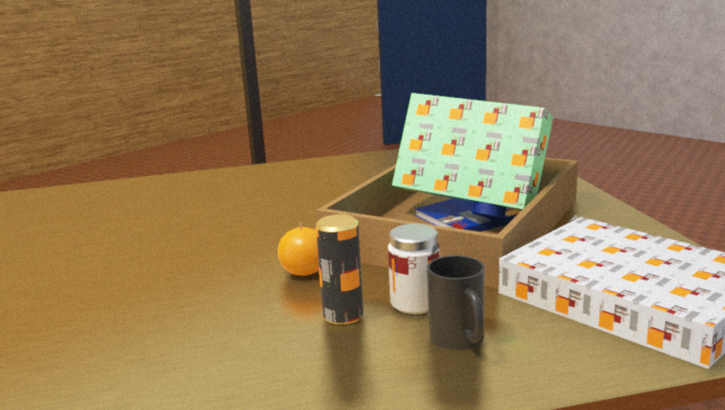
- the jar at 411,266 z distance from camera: 90 cm
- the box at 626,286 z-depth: 85 cm
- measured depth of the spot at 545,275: 90 cm
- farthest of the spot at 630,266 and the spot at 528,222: The spot at 528,222
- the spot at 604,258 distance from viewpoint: 93 cm
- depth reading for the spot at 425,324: 90 cm
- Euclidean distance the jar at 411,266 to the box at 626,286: 26 cm
